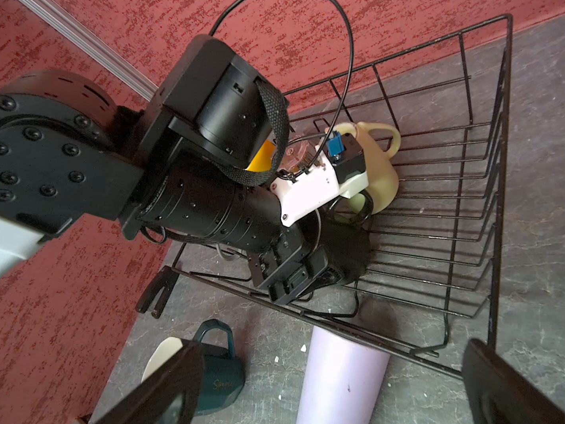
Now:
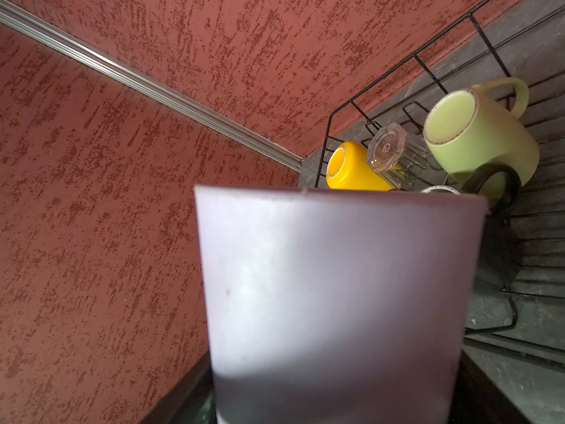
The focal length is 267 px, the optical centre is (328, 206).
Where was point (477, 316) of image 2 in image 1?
[333, 306]
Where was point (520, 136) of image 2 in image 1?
[387, 171]
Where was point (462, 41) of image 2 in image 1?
[375, 80]
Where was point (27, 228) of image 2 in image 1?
out of view
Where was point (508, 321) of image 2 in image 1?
[352, 311]
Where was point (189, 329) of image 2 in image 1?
[35, 297]
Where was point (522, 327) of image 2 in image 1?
[360, 316]
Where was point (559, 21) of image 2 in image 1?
[435, 93]
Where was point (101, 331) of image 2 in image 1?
out of view
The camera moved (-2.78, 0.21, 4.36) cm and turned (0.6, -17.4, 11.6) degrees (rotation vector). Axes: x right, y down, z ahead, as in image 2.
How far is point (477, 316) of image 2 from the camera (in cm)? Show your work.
In image 1: (333, 306)
Lens distortion: small, but non-square pixels can throw off triangulation
Estimated depth ≈ 30.5 cm
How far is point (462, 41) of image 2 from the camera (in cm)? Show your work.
In image 1: (375, 80)
Lens distortion: small, but non-square pixels can throw off triangulation
Estimated depth ≈ 48.0 cm
